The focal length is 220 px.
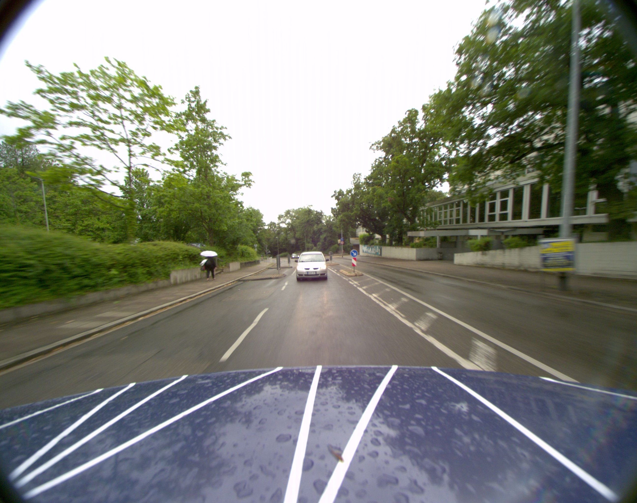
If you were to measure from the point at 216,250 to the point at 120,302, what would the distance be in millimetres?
12363

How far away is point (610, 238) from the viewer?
8358mm

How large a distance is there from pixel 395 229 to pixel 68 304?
2840 cm

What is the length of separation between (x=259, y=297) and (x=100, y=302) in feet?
16.2

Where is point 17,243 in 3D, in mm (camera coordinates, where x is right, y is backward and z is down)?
(-7693, -5693, -261)

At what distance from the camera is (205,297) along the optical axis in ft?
30.3

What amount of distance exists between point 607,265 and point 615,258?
0.33 m

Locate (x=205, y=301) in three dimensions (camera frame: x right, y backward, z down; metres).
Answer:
(-4.31, -8.43, 1.78)

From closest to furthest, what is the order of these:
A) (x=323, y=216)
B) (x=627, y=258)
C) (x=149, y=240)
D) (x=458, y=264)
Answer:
(x=627, y=258)
(x=458, y=264)
(x=149, y=240)
(x=323, y=216)

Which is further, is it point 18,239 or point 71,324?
point 18,239

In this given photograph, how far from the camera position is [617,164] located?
796 centimetres

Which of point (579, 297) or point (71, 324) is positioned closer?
point (71, 324)

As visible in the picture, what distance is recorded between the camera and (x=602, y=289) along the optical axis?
6635 millimetres

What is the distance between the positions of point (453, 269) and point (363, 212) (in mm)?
20680

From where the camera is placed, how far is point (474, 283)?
885 centimetres

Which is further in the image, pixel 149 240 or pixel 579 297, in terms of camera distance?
pixel 149 240

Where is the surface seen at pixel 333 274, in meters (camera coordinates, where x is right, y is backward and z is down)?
(0.92, -15.22, 1.37)

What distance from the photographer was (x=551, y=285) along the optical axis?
7.65 m

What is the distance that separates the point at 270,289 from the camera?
10.3 meters

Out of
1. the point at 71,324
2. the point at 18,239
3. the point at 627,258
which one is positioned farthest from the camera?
the point at 627,258

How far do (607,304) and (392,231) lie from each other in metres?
23.0

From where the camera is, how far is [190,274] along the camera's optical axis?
12.4 metres

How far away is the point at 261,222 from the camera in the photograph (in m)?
74.6
